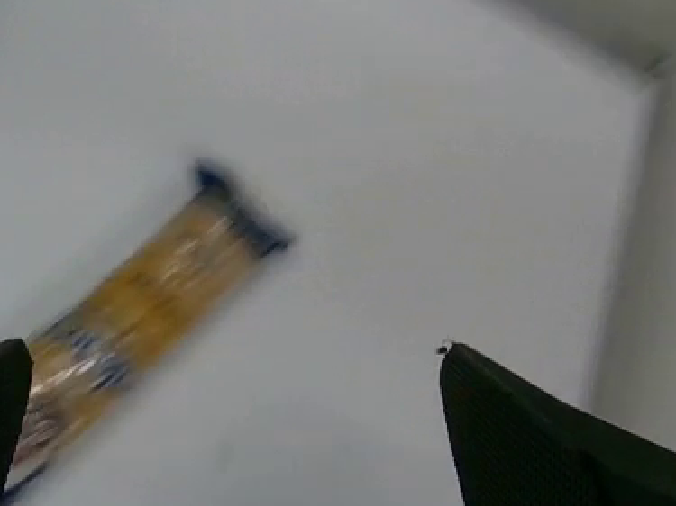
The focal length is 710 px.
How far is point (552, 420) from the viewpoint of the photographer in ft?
0.340

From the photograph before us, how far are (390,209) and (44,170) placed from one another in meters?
0.220

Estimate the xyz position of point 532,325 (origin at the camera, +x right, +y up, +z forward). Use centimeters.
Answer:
(13.4, -5.0, 50.8)

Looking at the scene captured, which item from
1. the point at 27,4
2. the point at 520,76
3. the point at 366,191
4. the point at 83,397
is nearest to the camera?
the point at 83,397

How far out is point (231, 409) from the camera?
40.8cm

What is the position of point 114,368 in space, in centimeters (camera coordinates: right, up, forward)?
(-11.7, -6.0, 35.9)

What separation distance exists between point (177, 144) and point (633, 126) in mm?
367

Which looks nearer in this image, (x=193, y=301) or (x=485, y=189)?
(x=193, y=301)

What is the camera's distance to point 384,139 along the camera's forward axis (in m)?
0.483

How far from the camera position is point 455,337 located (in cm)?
47.9

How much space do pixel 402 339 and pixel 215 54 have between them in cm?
21.7

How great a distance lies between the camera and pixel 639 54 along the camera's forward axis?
595 mm

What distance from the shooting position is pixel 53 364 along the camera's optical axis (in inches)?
13.57

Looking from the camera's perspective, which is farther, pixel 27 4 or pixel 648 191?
pixel 648 191

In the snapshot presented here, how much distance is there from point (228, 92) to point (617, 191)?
12.24 inches

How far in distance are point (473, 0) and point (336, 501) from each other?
368 mm

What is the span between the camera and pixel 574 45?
57.2 centimetres

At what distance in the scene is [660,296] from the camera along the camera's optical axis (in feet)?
1.671

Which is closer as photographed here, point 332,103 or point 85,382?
point 85,382

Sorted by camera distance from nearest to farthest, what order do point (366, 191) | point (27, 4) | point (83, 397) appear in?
point (83, 397), point (27, 4), point (366, 191)

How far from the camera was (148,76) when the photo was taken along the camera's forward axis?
422 millimetres

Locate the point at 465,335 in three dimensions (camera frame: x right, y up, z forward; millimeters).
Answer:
(84, -56, 483)

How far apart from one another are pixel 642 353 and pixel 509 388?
1.398ft
